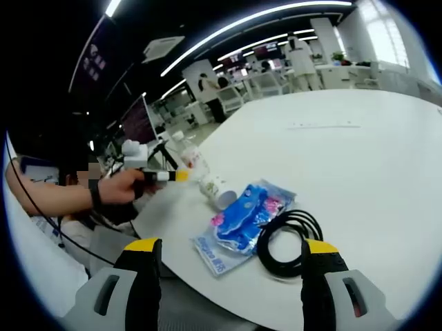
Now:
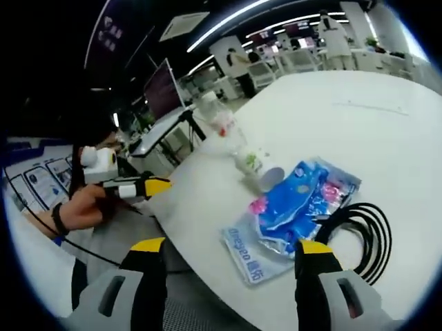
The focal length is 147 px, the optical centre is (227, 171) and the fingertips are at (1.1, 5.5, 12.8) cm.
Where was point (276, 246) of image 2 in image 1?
[230, 245]
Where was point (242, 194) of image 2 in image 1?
[205, 212]
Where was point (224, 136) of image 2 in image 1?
[191, 167]
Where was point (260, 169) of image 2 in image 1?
[217, 193]
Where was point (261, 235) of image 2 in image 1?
[218, 238]
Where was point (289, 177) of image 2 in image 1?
[240, 197]
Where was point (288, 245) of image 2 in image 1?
[239, 244]
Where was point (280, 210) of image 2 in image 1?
[232, 221]
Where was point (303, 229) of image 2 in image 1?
[250, 233]
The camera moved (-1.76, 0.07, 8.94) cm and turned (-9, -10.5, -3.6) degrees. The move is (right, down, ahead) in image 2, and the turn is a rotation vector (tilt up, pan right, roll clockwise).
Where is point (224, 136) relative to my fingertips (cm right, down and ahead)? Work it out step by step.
Same point in image 1: (191, 167)
Lens distortion: small
Corrected for the turn = (191, 167) rotated by (9, 10.5, 3.6) degrees = (219, 143)
Parallax in y = 143 - 136 = 7 px, too small to triangulate
Depth ≈ 35.5 cm
Right of the camera ≈ -0.6 cm
Down from the camera ≈ -8.7 cm
Offset = (right, down, depth) - fingertips = (-0.6, -8.7, 35.5) - (1.1, 5.5, 12.8) = (-1.7, -14.2, 22.7) cm
Between the fingers? no
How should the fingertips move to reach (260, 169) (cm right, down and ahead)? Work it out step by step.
Same point in image 1: (217, 193)
Lens distortion: small
Corrected for the turn = (217, 193) rotated by (9, 10.5, 3.6) degrees = (243, 170)
Parallax in x = 243 - 260 = -17 px
Pixels from centre = 243 - 227 = 16 px
Depth = (focal length × move right - pixels from centre × move ahead) / parallax = (147 × (-1.76) - 16 × 8.94) / (-17) = (-258.72 - 143.04) / (-17) = -401.76 / (-17) = 23.6 cm
Right of the camera = (x - centre x) × depth / focal length = (260 - 227) × 23.6 / 147 = 5.3 cm
Down from the camera = (y - centre y) × depth / focal length = (169 - 171) × 23.6 / 147 = -0.3 cm
Offset = (right, down, depth) - fingertips = (5.3, -0.3, 23.6) - (1.1, 5.5, 12.8) = (4.2, -5.8, 10.8) cm
Between the fingers? no
